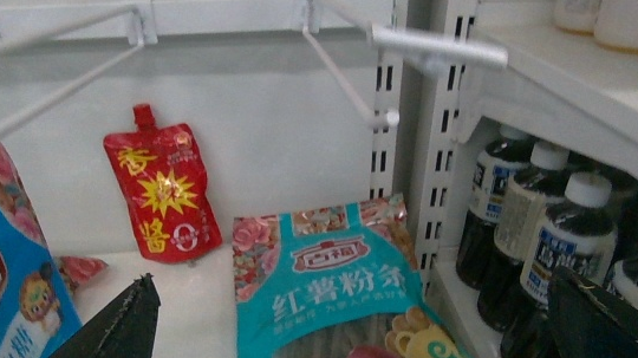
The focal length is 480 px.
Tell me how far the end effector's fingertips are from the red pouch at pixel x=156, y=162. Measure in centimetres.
43 centimetres
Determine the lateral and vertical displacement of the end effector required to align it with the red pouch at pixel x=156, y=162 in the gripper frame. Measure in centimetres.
left by 16 centimetres / down by 15 centimetres
